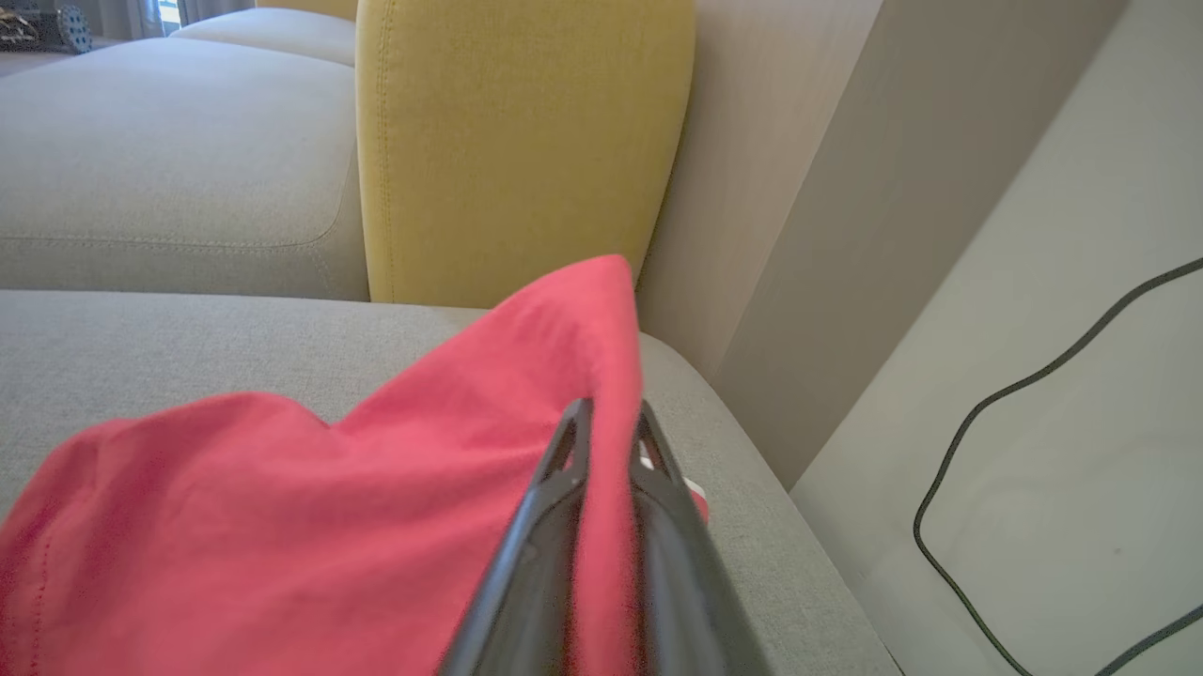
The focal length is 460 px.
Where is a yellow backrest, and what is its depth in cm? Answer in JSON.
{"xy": [523, 92], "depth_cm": 38.5}
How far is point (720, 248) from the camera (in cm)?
43.8
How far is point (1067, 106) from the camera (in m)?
0.371
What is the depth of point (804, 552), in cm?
26.2
